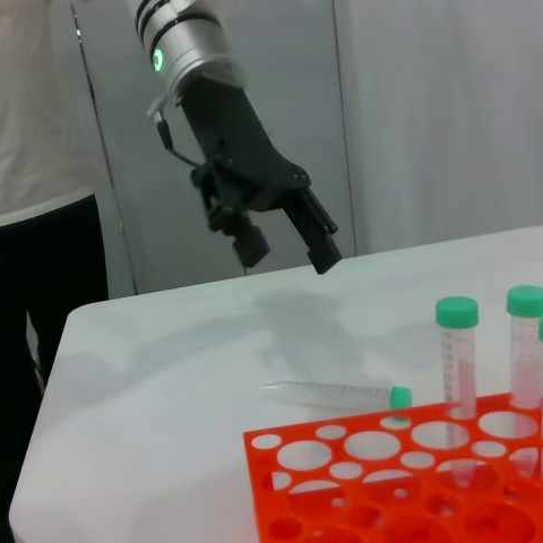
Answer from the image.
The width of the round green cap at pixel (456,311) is 20 mm.
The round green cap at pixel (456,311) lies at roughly 360 mm from the camera.
